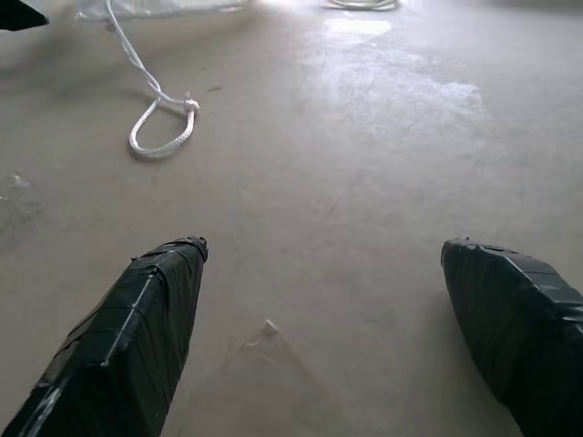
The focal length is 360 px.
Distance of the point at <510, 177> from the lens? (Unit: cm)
about 13.2cm
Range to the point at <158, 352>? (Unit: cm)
about 6.7cm
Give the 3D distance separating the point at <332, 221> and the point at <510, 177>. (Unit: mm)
about 69mm
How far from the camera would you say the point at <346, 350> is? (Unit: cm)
about 9.5cm
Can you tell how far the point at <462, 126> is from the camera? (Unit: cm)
about 15.5cm
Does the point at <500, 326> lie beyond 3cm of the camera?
yes
